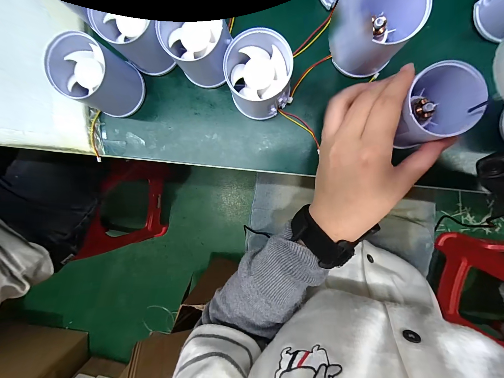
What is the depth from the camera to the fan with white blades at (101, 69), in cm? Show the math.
Opposite edges: (47, 44), (140, 107)
Actual size across the line of sight ~ 10.0 cm
Apparent size = sqrt((140 - 47)**2 + (107 - 44)**2) = 112 px
Focal length ~ 220 px
Distance = focal length * actual size / apparent size = 220 * 10.0 / 112 = 19.6 cm
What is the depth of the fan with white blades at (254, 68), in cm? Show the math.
Opposite edges: (258, 27), (258, 120)
Actual size across the line of sight ~ 7.8 cm
Apparent size = 120 - 27 = 93 px
Distance = focal length * actual size / apparent size = 220 * 7.8 / 93 = 18.5 cm
